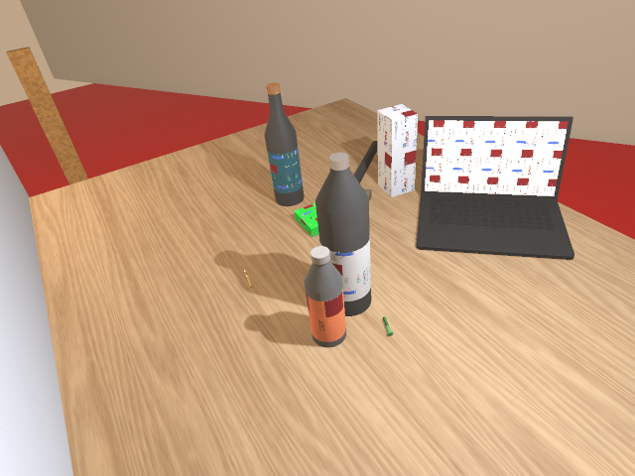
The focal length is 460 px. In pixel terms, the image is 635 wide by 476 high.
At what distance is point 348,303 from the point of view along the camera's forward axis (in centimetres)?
84.7

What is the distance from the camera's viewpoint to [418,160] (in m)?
1.316

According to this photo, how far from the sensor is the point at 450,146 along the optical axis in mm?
1086

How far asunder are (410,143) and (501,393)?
2.005ft

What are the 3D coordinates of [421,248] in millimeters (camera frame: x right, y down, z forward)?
(224, 22, 997)

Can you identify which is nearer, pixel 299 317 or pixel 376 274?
pixel 299 317

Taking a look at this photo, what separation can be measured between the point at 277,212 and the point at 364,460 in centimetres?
66.1

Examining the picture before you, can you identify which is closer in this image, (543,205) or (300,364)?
(300,364)

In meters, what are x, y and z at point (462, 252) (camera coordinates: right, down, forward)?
(0.308, 0.031, 0.980)

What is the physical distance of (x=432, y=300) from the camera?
2.886 feet

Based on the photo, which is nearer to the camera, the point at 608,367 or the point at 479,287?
the point at 608,367

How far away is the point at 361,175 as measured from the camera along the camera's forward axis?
4.061ft

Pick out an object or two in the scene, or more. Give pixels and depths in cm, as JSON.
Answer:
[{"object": "bottle", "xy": [346, 232], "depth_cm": 74.8}, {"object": "laptop", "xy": [494, 185], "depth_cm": 110.2}]

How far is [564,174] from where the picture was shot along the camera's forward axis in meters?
2.563

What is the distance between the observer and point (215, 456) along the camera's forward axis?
0.674 meters

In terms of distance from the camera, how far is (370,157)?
4.297 feet

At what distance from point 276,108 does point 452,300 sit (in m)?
0.569

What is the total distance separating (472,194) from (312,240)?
16.16 inches
